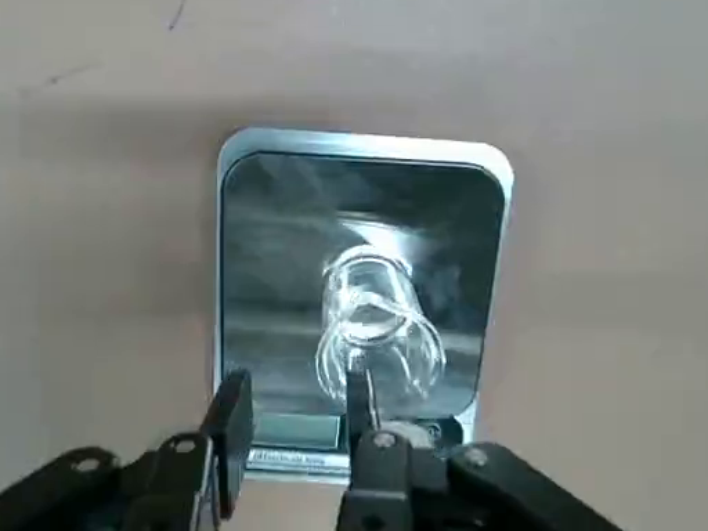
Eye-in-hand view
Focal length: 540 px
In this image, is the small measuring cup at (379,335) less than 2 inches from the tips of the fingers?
No.
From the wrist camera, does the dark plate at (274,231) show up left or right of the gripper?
Left.
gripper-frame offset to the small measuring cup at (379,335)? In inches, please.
Right by 1.3 inches, down by 0.9 inches, forward by 4.3 inches.
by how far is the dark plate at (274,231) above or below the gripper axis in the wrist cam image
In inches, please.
Up by 1.1 inches.
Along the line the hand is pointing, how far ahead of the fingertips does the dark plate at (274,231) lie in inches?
4.5 inches.
